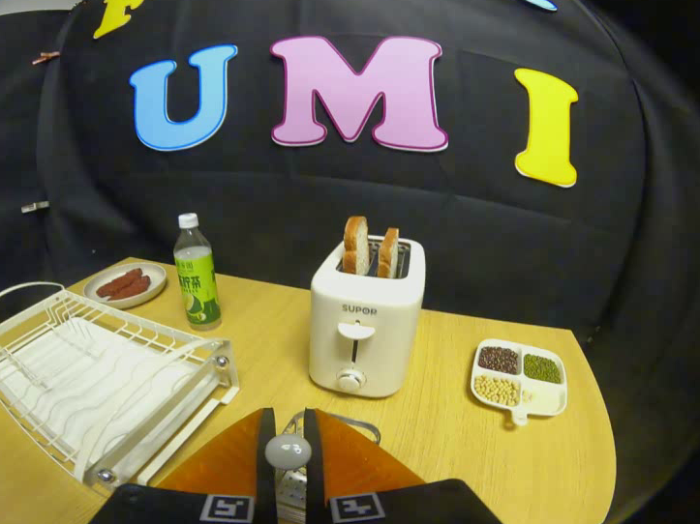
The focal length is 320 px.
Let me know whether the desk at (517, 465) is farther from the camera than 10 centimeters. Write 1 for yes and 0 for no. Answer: 1
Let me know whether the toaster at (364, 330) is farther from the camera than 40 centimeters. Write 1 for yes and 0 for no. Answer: 0
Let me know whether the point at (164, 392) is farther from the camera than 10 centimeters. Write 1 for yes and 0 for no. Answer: 1
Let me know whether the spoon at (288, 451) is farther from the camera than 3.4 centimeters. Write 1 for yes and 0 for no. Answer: 1
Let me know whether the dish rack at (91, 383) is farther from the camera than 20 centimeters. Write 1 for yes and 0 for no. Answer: 1
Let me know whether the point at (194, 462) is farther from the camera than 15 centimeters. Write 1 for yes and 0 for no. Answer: 0
